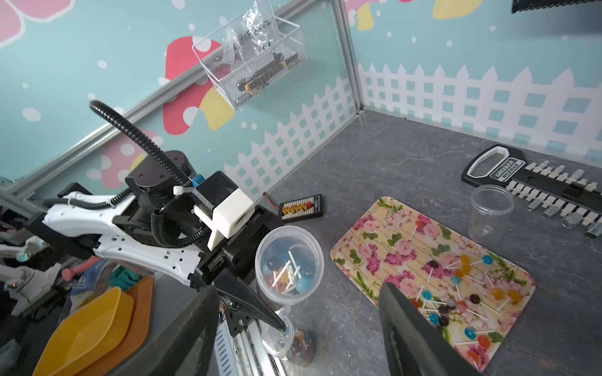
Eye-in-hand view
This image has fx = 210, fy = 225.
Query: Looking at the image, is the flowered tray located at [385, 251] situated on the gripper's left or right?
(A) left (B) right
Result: (B) right
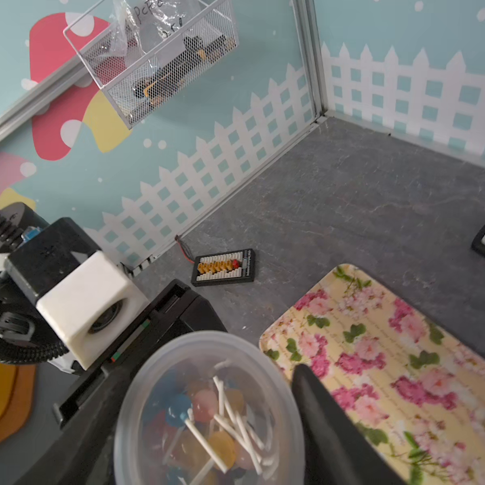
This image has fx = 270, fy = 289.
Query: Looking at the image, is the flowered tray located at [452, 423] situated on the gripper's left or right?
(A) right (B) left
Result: (A) right
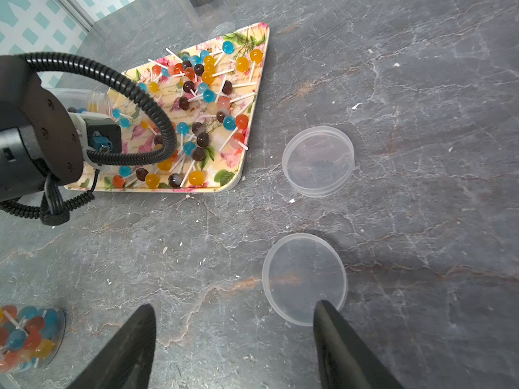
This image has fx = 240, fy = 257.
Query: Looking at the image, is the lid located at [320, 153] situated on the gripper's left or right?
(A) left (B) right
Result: (B) right
